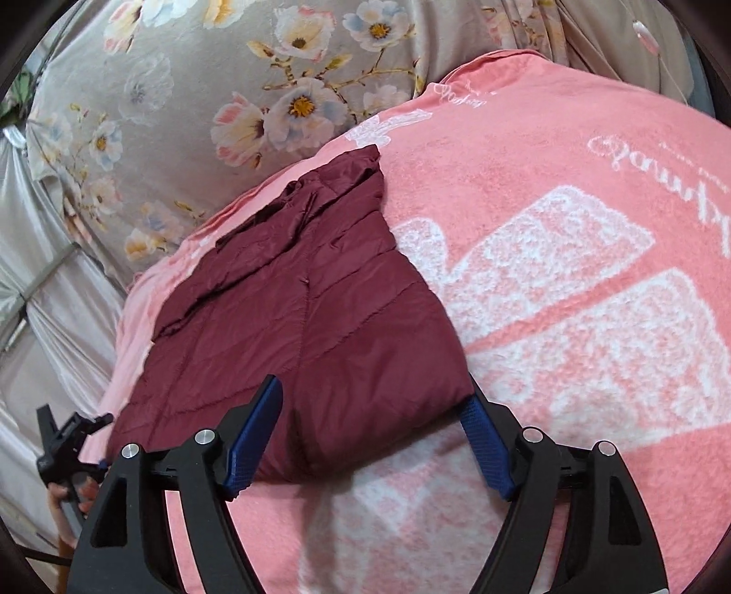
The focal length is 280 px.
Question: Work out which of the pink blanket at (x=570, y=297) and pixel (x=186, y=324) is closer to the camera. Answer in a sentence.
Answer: From the camera's viewpoint, the closer of the pink blanket at (x=570, y=297) and pixel (x=186, y=324) is the pink blanket at (x=570, y=297).

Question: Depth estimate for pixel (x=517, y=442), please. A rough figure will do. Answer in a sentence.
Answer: The z-distance from the camera to pixel (x=517, y=442) is 3 inches.

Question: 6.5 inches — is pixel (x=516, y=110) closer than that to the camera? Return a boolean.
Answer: false

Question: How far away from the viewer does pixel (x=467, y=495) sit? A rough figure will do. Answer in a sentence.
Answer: In this image, the depth of pixel (x=467, y=495) is roughly 3 inches.

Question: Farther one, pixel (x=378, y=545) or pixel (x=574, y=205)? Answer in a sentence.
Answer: Of pixel (x=378, y=545) and pixel (x=574, y=205), the more remote from the camera is pixel (x=574, y=205).

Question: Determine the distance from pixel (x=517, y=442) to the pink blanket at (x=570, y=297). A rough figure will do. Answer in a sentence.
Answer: distance from pixel (x=517, y=442) to the pink blanket at (x=570, y=297) is roughly 3 inches

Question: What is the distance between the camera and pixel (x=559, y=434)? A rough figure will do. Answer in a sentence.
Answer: Seen from the camera, pixel (x=559, y=434) lies at a depth of 3 inches.

